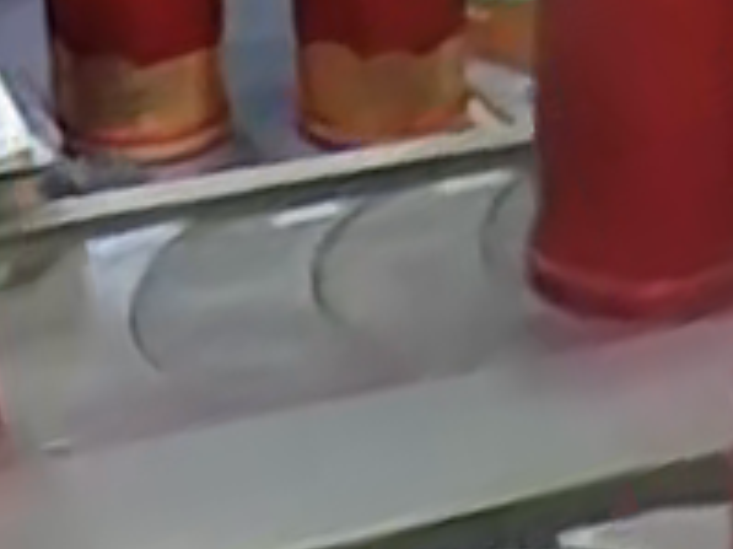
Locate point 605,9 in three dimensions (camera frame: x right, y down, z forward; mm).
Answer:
(90, -99, 879)

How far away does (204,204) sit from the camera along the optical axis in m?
1.007

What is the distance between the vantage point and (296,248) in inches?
38.04

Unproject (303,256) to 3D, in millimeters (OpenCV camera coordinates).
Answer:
(-25, -7, 961)

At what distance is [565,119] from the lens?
0.905 meters

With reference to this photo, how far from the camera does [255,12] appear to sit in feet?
3.934

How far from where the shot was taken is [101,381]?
0.872 metres

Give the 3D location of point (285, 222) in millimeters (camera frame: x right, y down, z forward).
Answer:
(-33, -21, 983)

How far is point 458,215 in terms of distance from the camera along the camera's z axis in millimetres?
973

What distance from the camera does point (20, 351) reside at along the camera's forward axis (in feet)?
2.883

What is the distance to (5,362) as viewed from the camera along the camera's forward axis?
0.872 metres

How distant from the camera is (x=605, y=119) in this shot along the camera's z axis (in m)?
0.895

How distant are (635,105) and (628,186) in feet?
0.110
